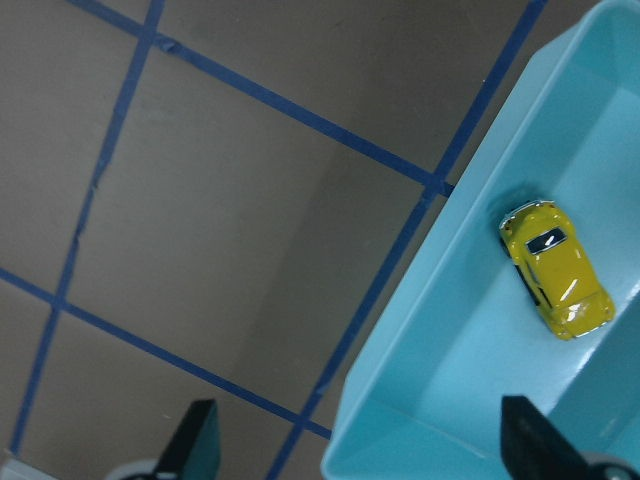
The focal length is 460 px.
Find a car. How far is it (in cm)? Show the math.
Pixel: (545, 250)
Edge pixels: (522, 205), (589, 331)
Span in the image = sqrt((589 - 522)^2 + (331 - 205)^2) = 143 px
Physical span: about 10.2 cm
Depth = focal length * physical span / span in the image = 460 * 10.2 / 143 = 32.8 cm
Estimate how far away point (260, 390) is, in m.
0.41
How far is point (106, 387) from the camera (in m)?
0.43
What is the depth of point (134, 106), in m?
0.36
